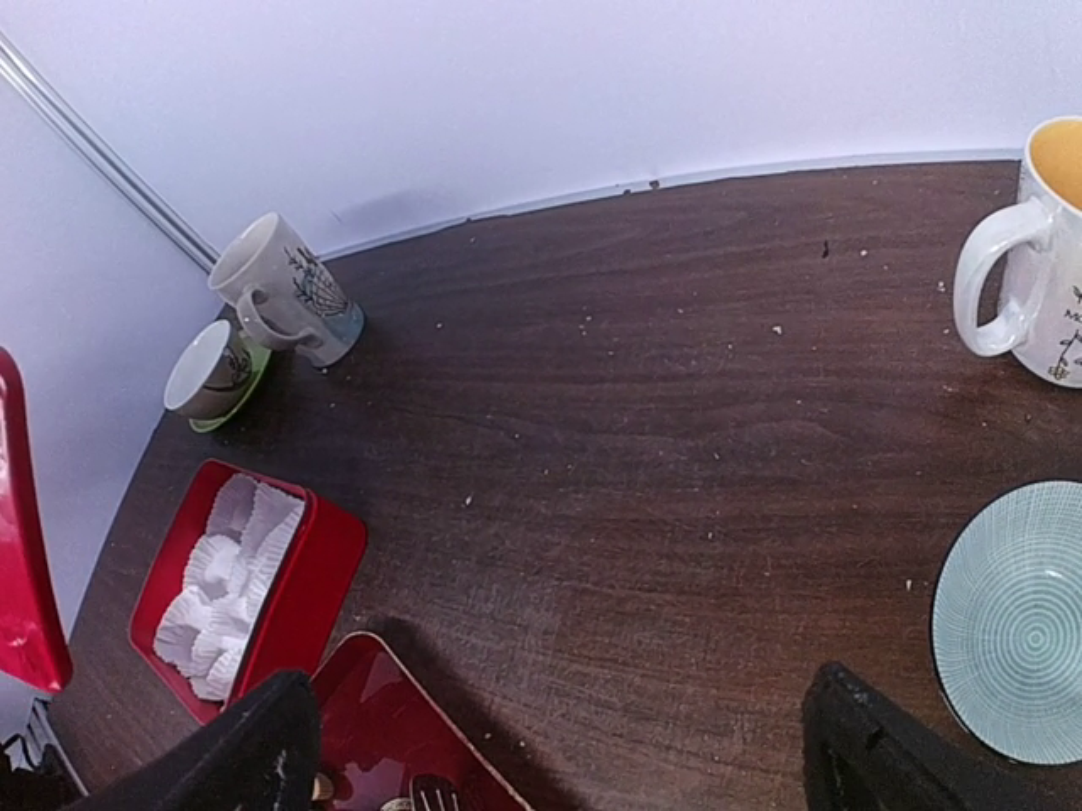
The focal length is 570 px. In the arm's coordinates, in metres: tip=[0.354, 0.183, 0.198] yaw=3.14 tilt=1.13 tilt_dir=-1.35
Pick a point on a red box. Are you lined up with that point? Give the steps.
Red box: pixel (295, 624)
Where the gripper would land if lowered vertically: (729, 741)
Offset right in the picture ≈ -0.260 m
Offset up in the picture ≈ 0.077 m
Picture right, in the arm's axes = (cos(yaw), sin(yaw)) = (cos(3.14), sin(3.14)) = (-1.000, 0.002)
Picture up, in the arm's axes = (-sin(yaw), cos(yaw)) = (-0.002, -1.000)
Move = offset right * picture right + offset up * picture up = -0.260 * (-1.000, 0.002) + 0.077 * (-0.002, -1.000) = (0.260, -0.078) m
New position = tip + move = (0.354, 0.183) + (0.260, -0.078) = (0.614, 0.105) m
Length of the move = sqrt(0.260^2 + (-0.078)^2) = 0.271 m
Lined up (within 0.02 m)? 0.271 >= 0.02, so no
